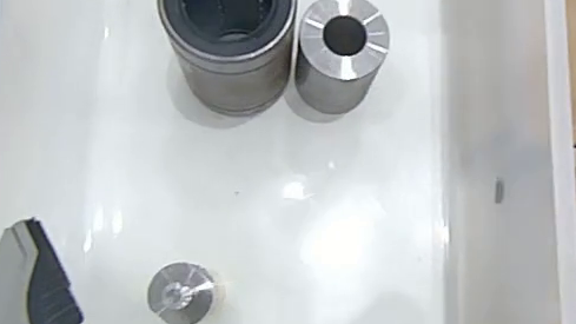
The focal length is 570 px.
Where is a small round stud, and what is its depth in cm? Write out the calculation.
Position in the image: (180, 296)
Edges: (161, 319), (203, 267)
Size in the image = √((203 − 161)² + (319 − 267)²) = 67 px
True size ≈ 2.4 cm
Depth = focal length × true size / size in the image = 570 × 2.4 / 67 = 20.4 cm
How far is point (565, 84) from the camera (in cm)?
19.3
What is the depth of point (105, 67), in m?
0.270
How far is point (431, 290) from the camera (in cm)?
27.5
